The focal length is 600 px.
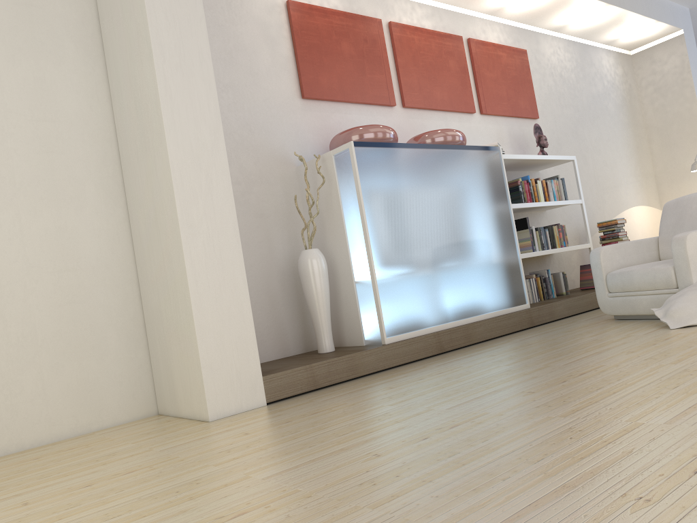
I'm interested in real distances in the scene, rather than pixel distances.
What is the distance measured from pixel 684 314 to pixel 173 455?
3073mm

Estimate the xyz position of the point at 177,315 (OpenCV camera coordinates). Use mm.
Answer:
(-946, 300, 3348)

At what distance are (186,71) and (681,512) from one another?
309 cm

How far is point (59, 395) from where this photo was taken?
3404mm

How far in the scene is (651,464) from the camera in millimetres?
1529

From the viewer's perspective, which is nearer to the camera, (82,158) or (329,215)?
(82,158)

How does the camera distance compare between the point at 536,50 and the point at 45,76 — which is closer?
the point at 45,76

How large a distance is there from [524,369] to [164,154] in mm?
2243

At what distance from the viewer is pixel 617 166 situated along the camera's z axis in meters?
7.81

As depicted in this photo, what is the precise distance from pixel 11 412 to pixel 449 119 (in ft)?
14.4

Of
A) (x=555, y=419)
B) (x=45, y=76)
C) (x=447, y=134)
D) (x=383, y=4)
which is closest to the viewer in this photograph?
(x=555, y=419)

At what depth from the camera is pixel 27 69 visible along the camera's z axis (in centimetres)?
354

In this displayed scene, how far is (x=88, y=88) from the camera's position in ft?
12.3

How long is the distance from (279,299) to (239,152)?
1.10 meters

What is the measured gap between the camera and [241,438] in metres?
2.64

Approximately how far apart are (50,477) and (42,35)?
258 cm

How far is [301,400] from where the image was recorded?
11.0 feet

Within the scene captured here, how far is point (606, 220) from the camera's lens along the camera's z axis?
680 centimetres

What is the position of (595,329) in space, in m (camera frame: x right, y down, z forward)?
(1.76, 0.48, 4.29)

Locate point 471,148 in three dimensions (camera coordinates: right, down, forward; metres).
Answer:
(1.00, -0.91, 4.90)

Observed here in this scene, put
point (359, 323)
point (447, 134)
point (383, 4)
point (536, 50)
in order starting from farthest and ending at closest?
point (536, 50)
point (383, 4)
point (447, 134)
point (359, 323)

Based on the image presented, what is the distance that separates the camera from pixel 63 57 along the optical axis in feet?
12.1
